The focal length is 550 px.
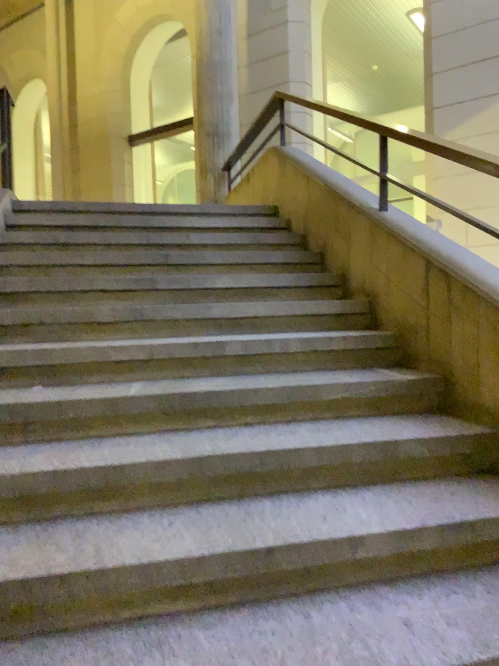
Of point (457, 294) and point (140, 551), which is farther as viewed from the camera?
point (457, 294)

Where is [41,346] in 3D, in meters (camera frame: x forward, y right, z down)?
(2.24, -0.84, 0.08)

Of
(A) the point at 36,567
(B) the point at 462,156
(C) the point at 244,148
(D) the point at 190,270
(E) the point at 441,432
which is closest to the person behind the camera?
(A) the point at 36,567

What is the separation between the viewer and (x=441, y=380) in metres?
2.23

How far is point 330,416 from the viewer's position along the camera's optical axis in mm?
2088

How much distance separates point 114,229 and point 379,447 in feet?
8.01

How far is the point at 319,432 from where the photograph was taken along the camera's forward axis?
5.99 feet

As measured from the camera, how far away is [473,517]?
59.9 inches

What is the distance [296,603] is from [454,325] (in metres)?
1.23

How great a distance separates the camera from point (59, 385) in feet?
6.74

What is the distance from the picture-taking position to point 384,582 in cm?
146

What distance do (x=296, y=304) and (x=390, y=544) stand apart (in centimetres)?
148

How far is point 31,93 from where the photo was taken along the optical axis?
4086 millimetres

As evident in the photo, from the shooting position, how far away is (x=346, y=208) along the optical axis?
3.10 meters

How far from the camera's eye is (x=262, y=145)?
4.74 meters

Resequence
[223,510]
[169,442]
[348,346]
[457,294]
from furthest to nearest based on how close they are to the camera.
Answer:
[348,346] → [457,294] → [169,442] → [223,510]

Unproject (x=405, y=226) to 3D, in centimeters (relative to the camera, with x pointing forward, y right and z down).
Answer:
(270, 77, -49)

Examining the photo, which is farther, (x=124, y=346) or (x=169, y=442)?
(x=124, y=346)

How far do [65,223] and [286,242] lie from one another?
57.6 inches

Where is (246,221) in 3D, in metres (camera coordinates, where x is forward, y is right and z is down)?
(4.00, -0.01, -0.76)

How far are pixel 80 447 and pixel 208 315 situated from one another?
1098 mm

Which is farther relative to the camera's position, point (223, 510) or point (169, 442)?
point (169, 442)

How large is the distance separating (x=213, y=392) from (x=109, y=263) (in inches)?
52.8
